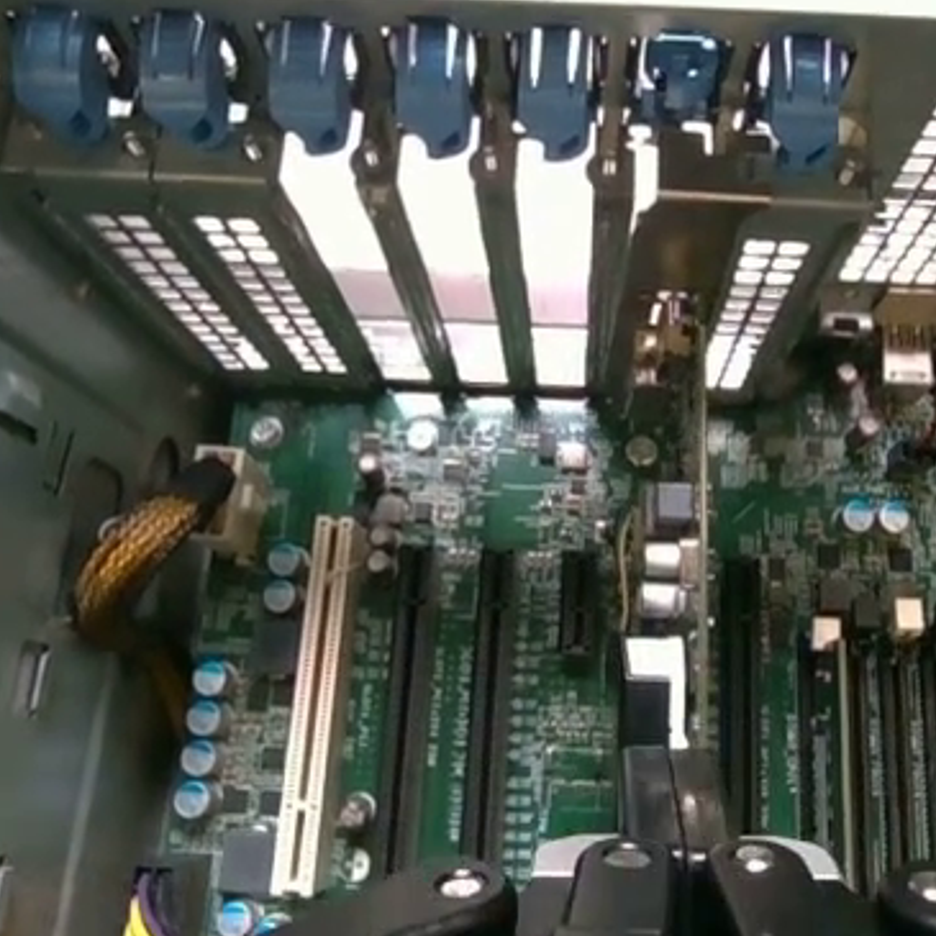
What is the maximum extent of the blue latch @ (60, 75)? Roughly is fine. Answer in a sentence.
Measured end to end, the blue latch @ (60, 75) is approximately 2 cm.

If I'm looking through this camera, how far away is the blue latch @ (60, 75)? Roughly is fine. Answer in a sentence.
From where the picture was taken, the blue latch @ (60, 75) is about 16 cm away.

